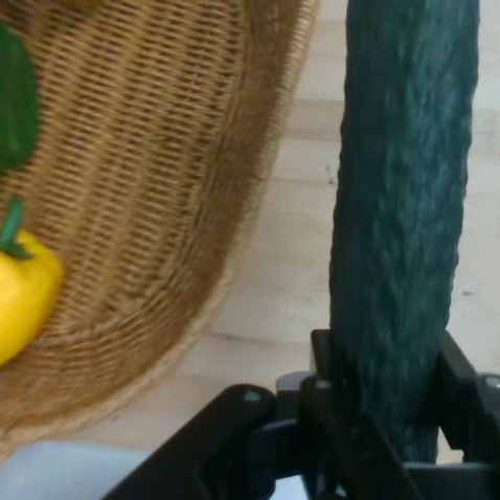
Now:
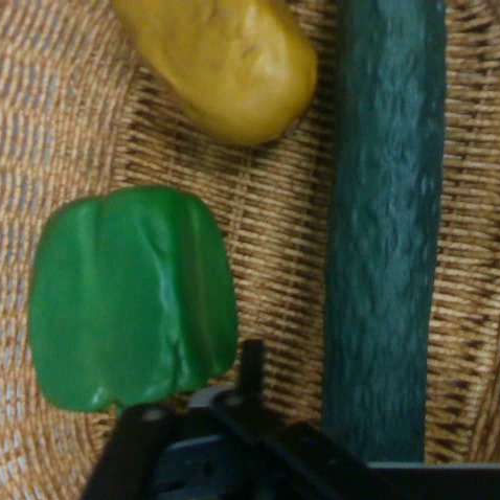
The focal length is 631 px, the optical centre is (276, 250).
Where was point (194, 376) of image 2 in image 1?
out of view
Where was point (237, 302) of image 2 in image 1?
[41, 126]
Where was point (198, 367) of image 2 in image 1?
out of view
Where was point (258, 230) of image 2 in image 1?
[64, 77]
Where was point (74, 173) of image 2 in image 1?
out of view
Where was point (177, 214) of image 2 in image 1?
[1, 32]
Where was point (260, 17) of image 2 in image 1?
out of view
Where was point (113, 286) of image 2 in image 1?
out of view
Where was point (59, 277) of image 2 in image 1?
out of view
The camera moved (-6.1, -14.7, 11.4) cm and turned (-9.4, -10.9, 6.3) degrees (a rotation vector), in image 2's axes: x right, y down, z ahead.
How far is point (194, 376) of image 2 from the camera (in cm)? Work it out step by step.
In image 1: out of view, so can't triangulate
Estimated depth ≈ 22.0 cm
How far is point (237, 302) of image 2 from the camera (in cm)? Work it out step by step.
In image 1: (41, 126)
Lens distortion: small
With the camera's turn undone = (41, 126) rotated by (9.4, 10.9, -6.3) degrees = (146, 44)
Parallax in y = 44 - 302 = -258 px
Pixels from centre = 44 - 250 = -206 px
Depth = (focal length · move down - pixels from centre · move ahead) / parallax = (631 · (-14.7) - (-206) · 11.4) / (-258) = (-9275.7 - (-2348.4)) / (-258) = -6927.3 / (-258) = 26.9 cm
